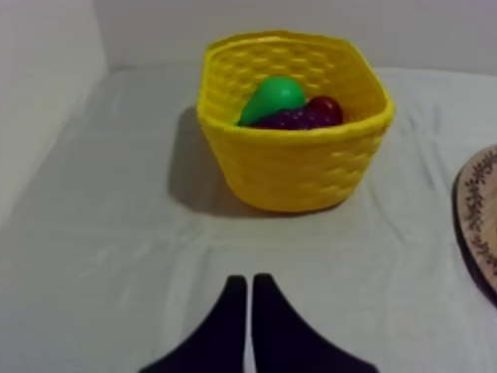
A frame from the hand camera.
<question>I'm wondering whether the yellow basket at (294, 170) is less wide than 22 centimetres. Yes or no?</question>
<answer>yes</answer>
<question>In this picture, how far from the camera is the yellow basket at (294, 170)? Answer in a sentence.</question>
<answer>That's 33.7 centimetres.</answer>
